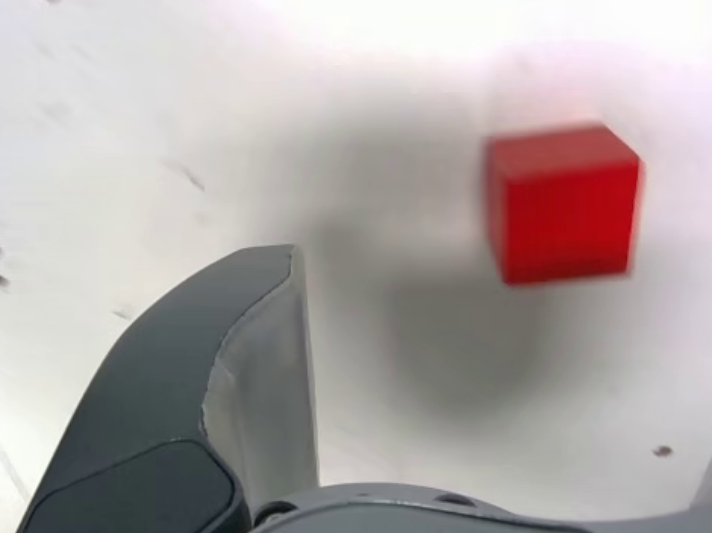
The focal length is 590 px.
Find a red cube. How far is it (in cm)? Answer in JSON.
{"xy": [562, 188], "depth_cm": 18.1}
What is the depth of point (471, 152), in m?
0.22
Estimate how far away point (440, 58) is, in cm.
20.0
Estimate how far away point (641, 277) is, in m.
0.24
